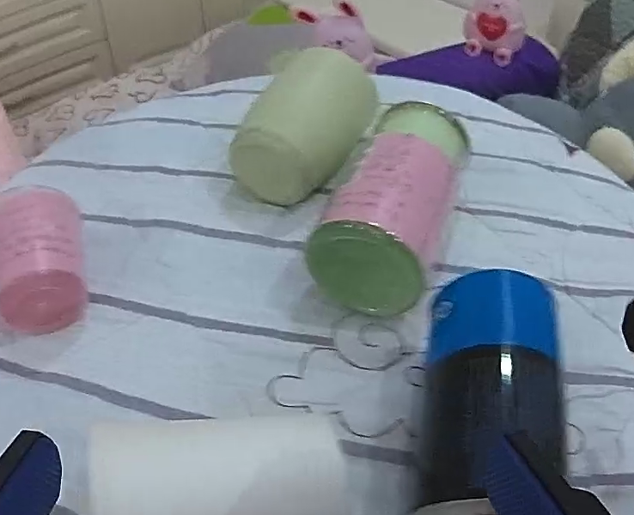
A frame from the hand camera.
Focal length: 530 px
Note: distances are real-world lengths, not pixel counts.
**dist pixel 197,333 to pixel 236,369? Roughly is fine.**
That's roughly 3 cm.

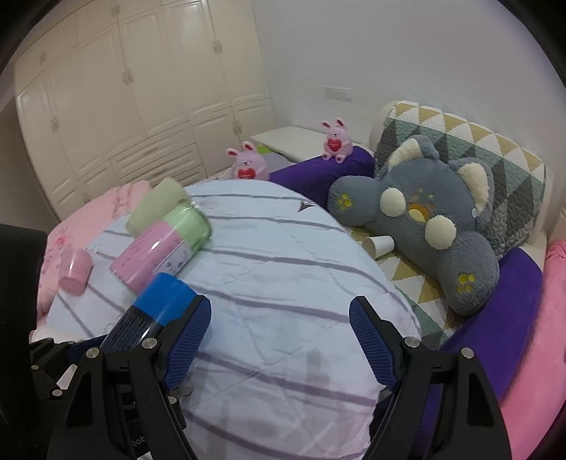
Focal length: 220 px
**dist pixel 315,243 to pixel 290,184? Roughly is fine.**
That's roughly 49 cm.

